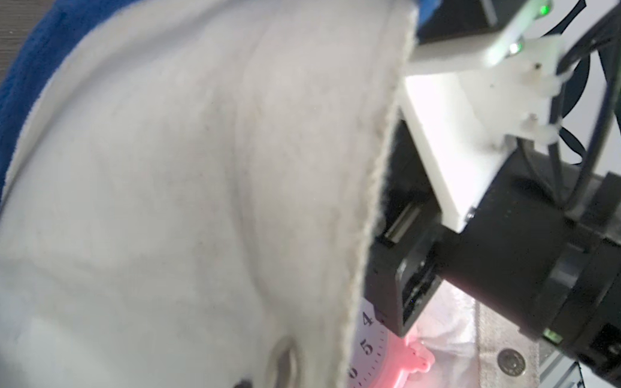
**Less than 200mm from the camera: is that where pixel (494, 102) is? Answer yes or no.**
yes

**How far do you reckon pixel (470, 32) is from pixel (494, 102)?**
roughly 40mm

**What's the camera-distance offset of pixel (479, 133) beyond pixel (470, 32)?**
That's about 37mm.

